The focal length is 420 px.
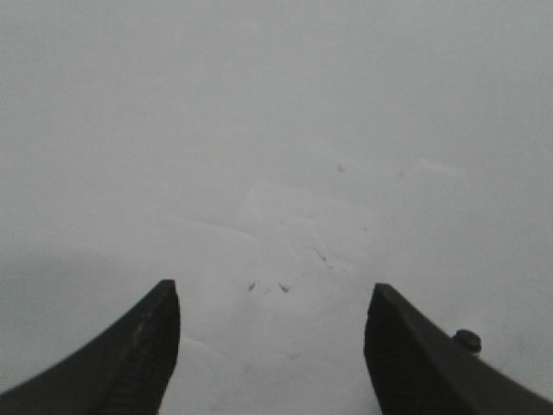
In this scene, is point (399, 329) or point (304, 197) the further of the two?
point (304, 197)

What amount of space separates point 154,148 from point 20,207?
0.07 m

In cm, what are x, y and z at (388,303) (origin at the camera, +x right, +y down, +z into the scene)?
(2.6, 2.6, 10.0)

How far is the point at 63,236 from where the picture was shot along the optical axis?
20.7 cm

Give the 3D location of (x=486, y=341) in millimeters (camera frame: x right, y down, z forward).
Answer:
(124, 90, 255)

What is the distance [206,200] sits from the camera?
0.21 m

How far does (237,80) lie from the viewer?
7.72 inches

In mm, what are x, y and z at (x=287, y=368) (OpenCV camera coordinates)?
(6, 103, 247)

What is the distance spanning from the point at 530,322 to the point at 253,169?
0.19 m

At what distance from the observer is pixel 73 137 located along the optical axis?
194 mm

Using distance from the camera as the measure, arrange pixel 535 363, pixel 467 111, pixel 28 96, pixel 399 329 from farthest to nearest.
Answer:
pixel 535 363, pixel 467 111, pixel 28 96, pixel 399 329

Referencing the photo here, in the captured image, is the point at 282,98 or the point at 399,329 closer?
the point at 399,329

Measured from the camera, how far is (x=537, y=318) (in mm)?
254

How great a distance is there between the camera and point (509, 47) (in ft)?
0.67

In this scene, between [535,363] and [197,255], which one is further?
[535,363]

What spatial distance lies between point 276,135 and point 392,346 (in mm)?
127

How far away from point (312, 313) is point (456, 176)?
0.345 feet

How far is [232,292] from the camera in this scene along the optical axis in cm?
22.6

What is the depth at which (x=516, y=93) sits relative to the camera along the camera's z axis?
0.690ft

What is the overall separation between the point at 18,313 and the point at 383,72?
8.54 inches

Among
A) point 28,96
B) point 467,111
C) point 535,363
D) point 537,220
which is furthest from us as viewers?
point 535,363

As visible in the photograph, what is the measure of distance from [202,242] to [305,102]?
0.09 meters

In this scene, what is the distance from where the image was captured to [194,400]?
24.9 centimetres
